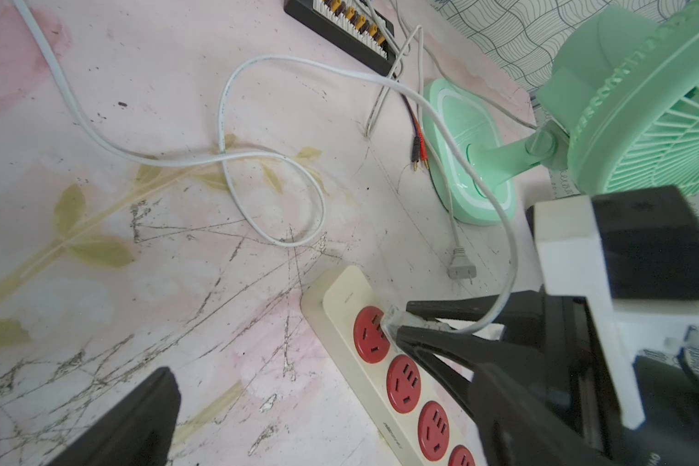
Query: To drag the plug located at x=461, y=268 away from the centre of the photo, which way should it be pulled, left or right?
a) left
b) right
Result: b
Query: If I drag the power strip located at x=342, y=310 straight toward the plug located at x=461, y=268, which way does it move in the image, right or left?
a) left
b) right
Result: b
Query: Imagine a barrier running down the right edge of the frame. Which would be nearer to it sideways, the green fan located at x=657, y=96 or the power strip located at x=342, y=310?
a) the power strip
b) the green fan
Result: b
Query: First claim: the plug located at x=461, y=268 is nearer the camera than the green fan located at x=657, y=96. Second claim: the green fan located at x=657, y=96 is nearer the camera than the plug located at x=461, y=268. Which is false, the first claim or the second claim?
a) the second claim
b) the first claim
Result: b
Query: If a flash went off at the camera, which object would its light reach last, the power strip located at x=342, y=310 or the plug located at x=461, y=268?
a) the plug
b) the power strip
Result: a
